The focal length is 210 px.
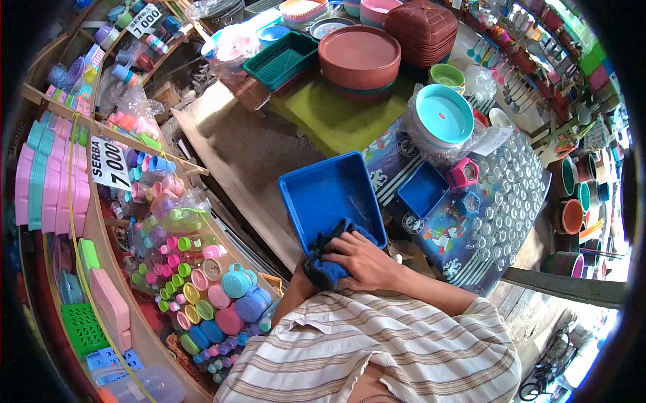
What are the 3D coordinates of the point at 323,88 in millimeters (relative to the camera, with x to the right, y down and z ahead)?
(9, -604, 1060)

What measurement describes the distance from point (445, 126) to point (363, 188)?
64.7cm

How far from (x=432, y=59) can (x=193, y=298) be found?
1.681m

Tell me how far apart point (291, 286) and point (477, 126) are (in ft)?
3.594

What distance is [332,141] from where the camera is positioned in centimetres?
101.1

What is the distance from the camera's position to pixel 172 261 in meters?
0.672

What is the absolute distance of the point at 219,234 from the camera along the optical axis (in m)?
0.856

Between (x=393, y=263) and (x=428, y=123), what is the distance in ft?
2.221

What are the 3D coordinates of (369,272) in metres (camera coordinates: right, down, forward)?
(0.087, 0.140, 0.353)

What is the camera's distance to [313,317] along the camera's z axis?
36.2cm

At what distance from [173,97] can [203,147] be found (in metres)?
1.230

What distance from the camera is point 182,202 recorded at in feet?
2.286

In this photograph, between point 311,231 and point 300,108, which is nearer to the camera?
point 311,231

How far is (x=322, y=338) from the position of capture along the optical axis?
0.278 m

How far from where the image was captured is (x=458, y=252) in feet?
2.823

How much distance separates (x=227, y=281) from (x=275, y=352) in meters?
0.500

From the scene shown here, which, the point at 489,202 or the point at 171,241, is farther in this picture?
the point at 489,202

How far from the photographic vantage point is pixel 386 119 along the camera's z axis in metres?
0.996

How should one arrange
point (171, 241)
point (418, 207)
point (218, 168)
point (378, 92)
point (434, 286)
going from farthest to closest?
point (218, 168), point (378, 92), point (418, 207), point (171, 241), point (434, 286)

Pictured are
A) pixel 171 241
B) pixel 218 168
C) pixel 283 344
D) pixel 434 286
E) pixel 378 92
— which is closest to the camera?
pixel 283 344

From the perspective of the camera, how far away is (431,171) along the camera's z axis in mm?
888

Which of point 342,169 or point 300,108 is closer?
point 342,169

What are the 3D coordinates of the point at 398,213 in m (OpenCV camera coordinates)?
(0.372, 0.084, 0.953)
